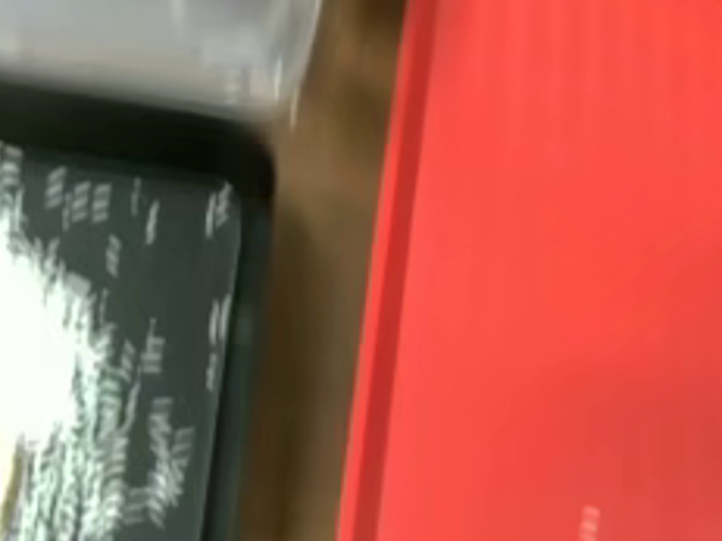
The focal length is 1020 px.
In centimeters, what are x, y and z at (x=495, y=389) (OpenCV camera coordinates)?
(5.1, 4.4, 37.6)

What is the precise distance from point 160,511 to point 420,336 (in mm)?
109

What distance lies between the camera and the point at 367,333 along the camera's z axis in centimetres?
37.0

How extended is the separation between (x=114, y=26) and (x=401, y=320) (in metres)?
0.162

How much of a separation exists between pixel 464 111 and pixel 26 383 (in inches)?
7.87

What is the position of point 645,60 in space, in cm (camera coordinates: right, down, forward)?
(13.2, -9.8, 46.0)

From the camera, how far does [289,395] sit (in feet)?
1.199

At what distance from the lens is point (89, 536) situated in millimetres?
332

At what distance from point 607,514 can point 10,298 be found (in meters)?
0.220

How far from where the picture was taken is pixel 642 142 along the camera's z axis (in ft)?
1.440

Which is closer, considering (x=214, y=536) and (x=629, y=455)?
(x=214, y=536)

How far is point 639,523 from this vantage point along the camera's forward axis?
14.12 inches

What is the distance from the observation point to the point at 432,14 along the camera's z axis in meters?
0.452

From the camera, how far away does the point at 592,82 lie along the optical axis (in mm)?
449

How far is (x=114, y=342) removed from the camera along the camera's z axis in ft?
1.191

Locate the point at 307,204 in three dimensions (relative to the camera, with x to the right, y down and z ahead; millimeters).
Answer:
(-18, -25, 403)

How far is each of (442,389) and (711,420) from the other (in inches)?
4.26

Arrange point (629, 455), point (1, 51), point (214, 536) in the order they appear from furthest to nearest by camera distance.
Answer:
1. point (1, 51)
2. point (629, 455)
3. point (214, 536)

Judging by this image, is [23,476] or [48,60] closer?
[23,476]

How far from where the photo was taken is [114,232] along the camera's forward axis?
38.2 centimetres

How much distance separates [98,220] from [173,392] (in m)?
0.071

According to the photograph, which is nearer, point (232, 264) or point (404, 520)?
point (404, 520)

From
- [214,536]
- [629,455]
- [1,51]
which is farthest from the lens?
[1,51]
